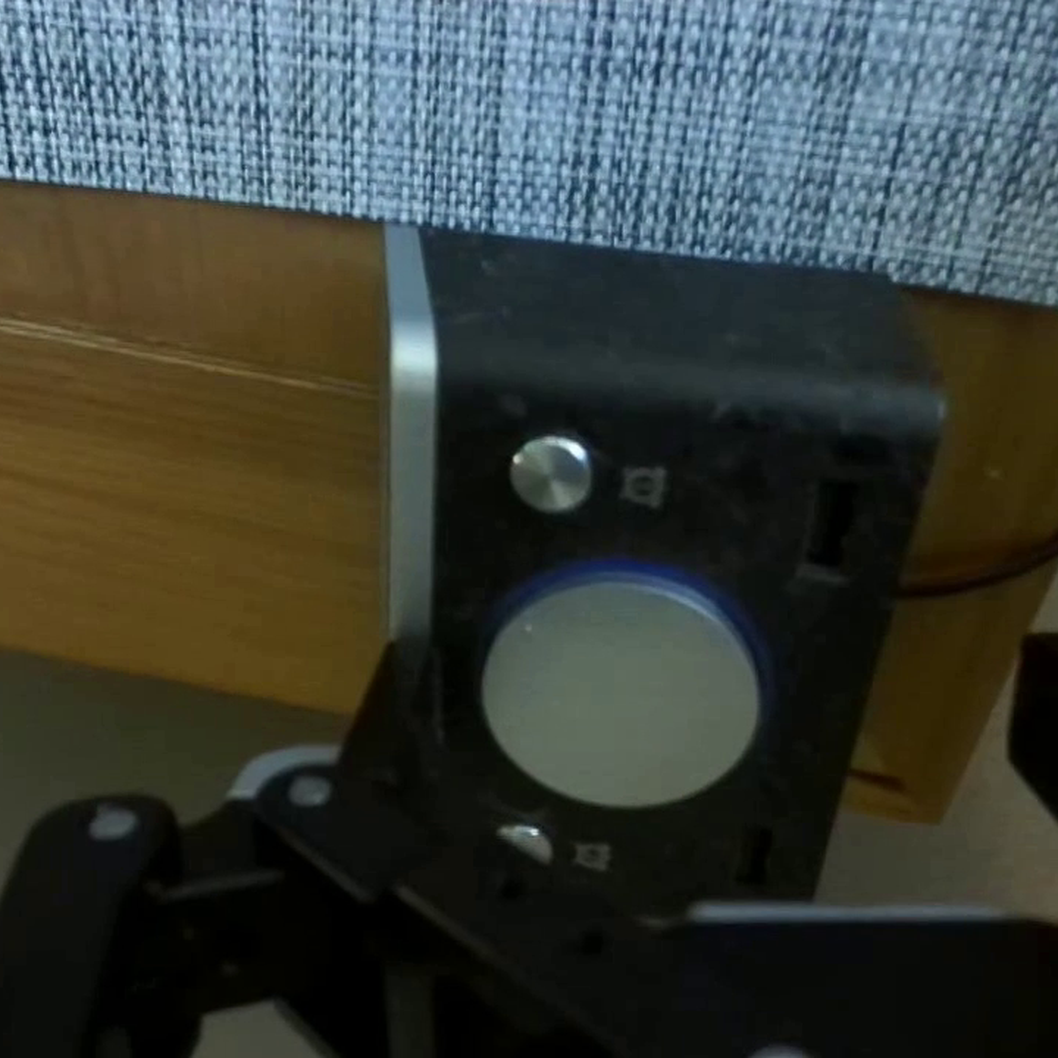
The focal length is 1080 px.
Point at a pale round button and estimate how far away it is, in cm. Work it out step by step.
Position in the image: (620, 688)
Edges: (482, 692), (758, 692)
Span in the image = 758 − 482 = 276 px
True span ≈ 3.7 cm
Depth = focal length × true span ÷ span in the image = 1080 × 3.7 ÷ 276 = 14.5 cm
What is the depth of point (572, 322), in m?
0.14
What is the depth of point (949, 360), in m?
0.18
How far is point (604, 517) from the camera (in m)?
0.14
